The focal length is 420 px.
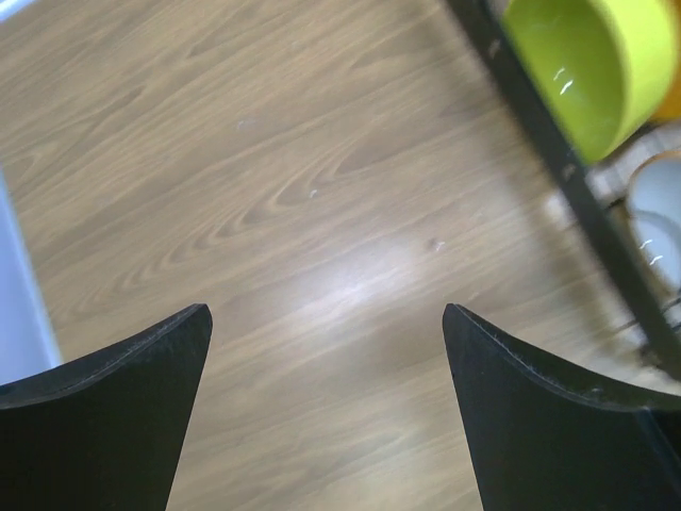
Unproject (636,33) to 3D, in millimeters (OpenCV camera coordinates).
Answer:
(144, -111, 202)

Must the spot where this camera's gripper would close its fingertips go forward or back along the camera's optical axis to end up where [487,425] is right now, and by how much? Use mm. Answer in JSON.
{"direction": "back", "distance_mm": 43}

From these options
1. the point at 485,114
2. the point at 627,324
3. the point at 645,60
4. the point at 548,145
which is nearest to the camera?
the point at 645,60

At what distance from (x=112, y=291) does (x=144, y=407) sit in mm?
332

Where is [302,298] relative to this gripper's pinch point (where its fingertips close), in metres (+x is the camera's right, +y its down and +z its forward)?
(-0.027, 0.013, 0.199)

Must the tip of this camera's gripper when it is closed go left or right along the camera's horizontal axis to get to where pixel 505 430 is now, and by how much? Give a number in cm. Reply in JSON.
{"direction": "right", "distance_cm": 4.4}

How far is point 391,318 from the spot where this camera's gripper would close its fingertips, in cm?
19.0

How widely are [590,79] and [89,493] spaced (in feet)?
0.952

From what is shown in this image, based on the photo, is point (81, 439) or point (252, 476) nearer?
point (81, 439)

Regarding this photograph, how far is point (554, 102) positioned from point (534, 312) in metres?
0.147

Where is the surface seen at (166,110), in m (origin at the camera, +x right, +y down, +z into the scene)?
(-0.166, -0.141, 0.388)

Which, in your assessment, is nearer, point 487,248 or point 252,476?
point 487,248

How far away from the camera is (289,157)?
0.359m

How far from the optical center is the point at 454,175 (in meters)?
0.329

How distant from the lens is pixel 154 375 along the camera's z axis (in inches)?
4.18

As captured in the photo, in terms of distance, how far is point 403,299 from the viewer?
0.331m

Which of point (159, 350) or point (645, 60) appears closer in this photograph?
point (159, 350)

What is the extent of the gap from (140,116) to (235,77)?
10.1 centimetres

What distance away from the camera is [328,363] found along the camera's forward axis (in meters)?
0.340

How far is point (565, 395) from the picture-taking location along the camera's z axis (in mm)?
71

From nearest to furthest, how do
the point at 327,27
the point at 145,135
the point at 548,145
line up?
the point at 548,145 → the point at 327,27 → the point at 145,135

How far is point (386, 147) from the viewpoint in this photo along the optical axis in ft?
1.121

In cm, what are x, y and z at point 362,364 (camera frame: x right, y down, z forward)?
(1.5, 8.3, 33.4)

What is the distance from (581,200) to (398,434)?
21.5 centimetres

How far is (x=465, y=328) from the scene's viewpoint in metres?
0.126

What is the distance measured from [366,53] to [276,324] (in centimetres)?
24.1

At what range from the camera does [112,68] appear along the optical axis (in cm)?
40.4
